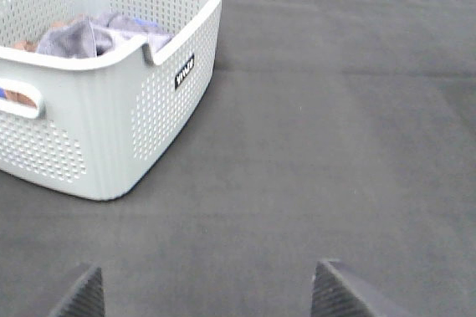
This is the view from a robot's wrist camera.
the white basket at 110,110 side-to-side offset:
left by 87 millimetres
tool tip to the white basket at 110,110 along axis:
292 millimetres
